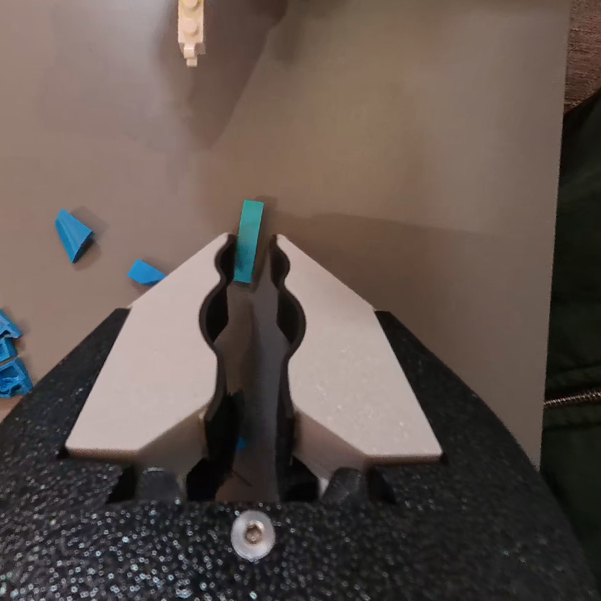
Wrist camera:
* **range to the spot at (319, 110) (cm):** 16.1
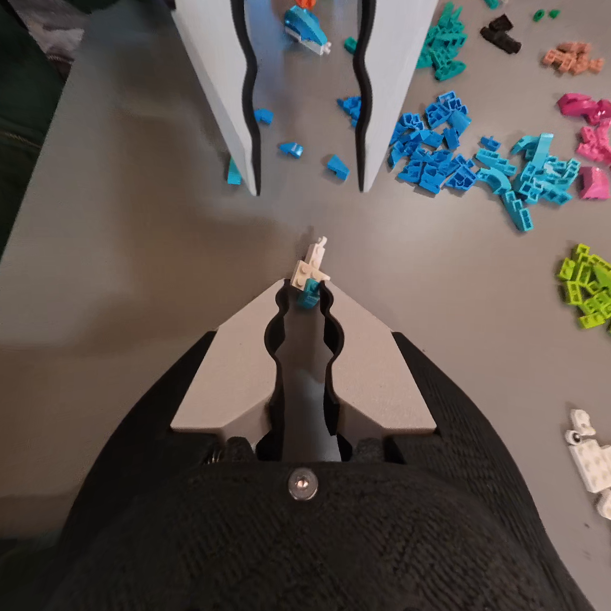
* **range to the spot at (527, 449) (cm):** 15.0
